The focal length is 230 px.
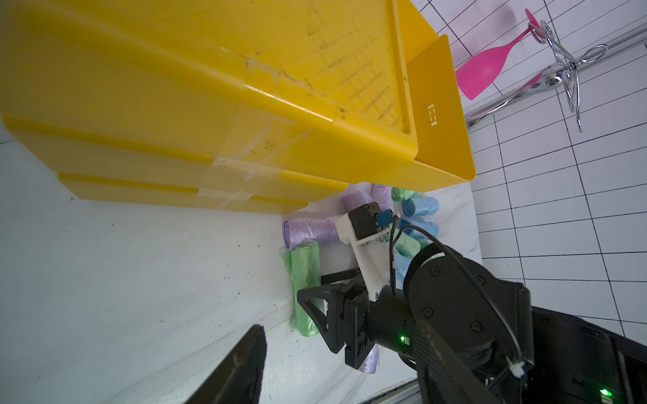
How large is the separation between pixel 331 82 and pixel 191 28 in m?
0.065

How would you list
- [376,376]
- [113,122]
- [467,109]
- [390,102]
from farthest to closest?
[467,109]
[376,376]
[390,102]
[113,122]

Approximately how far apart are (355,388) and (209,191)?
1.141 ft

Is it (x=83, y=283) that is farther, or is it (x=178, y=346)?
(x=178, y=346)

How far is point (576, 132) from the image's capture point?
0.640 meters

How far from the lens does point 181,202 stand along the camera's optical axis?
0.233 metres

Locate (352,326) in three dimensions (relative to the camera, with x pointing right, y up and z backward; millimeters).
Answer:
(17, -111, -218)

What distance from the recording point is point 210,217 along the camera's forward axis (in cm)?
27.1

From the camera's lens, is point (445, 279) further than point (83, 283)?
No

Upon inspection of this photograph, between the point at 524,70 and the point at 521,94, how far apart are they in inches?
10.45

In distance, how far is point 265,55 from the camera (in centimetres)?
10.0

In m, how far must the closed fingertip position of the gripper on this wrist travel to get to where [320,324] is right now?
0.180

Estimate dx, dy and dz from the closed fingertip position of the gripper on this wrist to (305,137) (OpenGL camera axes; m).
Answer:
(-0.016, 0.084, -0.028)

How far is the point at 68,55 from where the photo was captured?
7.0 centimetres

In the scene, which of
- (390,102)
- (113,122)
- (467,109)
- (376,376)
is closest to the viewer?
(113,122)

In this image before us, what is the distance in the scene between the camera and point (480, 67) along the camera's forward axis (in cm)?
55.1

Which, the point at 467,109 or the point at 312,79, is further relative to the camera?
the point at 467,109

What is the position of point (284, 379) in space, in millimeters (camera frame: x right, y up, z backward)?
(-64, -211, -289)

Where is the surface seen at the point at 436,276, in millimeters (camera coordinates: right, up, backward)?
(73, -49, -162)

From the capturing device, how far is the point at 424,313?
0.500 ft

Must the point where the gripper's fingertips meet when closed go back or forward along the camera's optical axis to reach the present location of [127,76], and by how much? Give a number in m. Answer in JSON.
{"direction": "back", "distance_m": 0.017}

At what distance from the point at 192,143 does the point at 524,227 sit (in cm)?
88.7

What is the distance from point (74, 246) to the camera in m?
0.200

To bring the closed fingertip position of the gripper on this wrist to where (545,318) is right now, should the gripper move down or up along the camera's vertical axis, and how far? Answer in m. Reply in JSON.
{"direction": "down", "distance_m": 0.026}

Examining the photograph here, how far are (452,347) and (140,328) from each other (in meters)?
0.271

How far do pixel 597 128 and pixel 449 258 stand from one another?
80.0 centimetres

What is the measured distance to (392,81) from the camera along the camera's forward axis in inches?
6.48
